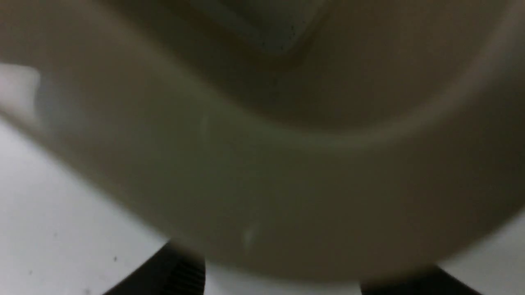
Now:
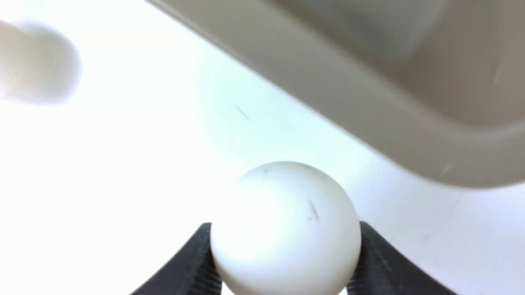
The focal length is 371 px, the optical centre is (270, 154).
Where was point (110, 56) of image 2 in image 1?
out of view
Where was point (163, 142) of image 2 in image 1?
out of view
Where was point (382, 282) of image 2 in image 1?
on the gripper
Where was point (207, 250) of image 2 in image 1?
on the gripper
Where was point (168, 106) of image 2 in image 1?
out of view
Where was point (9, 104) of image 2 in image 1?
out of view
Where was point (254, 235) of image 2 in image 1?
out of view
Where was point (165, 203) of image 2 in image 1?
out of view
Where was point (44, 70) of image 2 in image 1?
out of view
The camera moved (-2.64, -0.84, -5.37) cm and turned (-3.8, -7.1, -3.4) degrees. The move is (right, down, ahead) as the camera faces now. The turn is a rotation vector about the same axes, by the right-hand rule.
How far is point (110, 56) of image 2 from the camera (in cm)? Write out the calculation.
In image 1: out of view, so can't triangulate
Depth: about 17.8 cm
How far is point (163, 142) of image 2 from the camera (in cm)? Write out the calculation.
In image 1: out of view, so can't triangulate
Depth: about 18.7 cm
